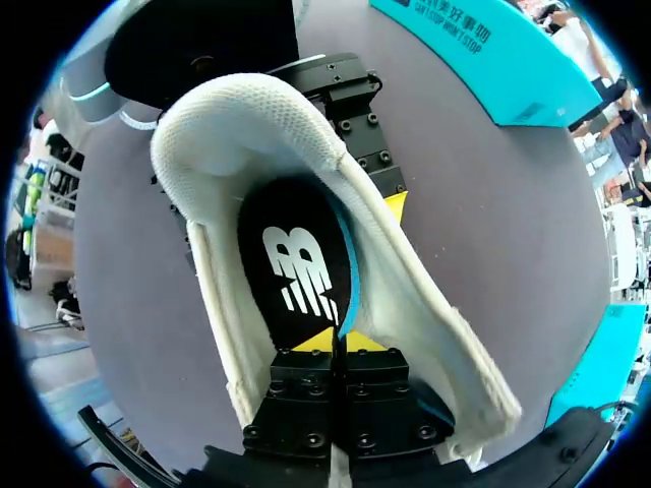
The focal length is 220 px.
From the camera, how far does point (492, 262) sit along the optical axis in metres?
0.152

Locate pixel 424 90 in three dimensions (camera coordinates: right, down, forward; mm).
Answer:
(89, -168, 167)

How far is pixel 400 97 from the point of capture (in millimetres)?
164

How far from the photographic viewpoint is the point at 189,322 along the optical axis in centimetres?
13.8

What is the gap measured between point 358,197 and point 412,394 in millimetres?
72

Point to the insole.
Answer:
[295,263]

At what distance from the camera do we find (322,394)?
0.066 meters

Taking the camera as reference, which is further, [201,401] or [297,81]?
[201,401]

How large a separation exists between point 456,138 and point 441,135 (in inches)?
0.64

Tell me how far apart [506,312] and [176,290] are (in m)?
0.293

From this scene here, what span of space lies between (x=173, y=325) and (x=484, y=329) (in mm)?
272

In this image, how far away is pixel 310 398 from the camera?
0.064m

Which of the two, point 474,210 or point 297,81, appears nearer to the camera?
point 297,81

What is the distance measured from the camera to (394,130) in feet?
0.522

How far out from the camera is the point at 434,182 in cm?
15.6

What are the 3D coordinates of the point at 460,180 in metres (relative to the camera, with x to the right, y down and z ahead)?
(0.103, -0.060, 0.157)

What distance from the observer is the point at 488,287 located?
0.491ft

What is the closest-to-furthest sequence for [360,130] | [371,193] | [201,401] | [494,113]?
[371,193] → [360,130] → [201,401] → [494,113]
